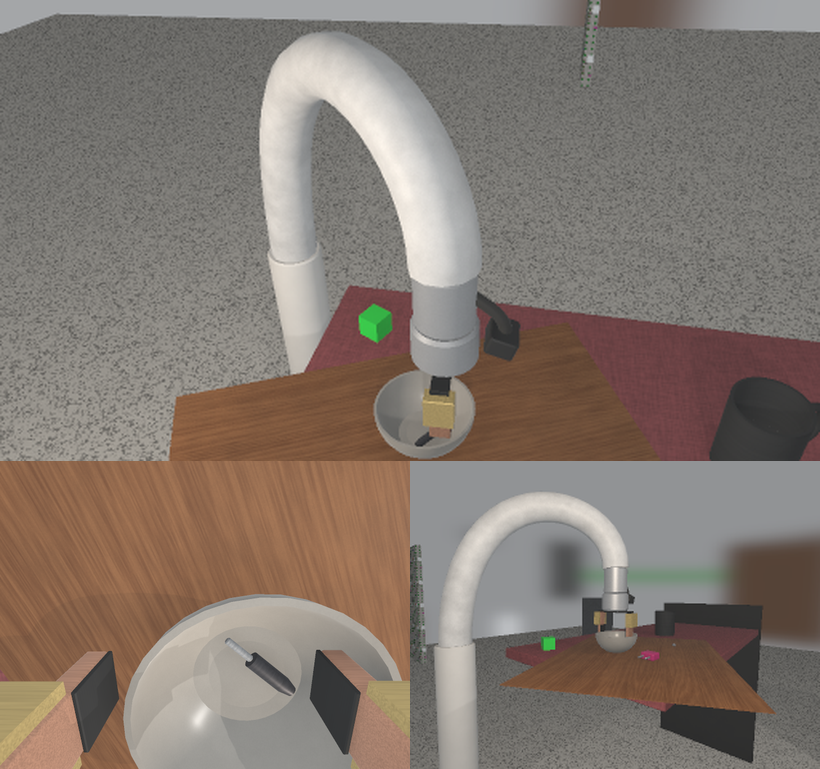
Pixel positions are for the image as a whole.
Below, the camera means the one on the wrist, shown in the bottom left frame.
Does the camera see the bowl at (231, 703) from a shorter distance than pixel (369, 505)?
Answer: No.
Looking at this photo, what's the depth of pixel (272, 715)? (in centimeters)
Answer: About 15 centimeters.
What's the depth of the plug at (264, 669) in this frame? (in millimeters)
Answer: I'd say 131 millimeters.
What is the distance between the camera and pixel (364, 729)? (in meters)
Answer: Looks like 0.07 meters.
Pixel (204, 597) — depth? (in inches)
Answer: Estimated at 5 inches.
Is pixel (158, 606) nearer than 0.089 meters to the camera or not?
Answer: No.
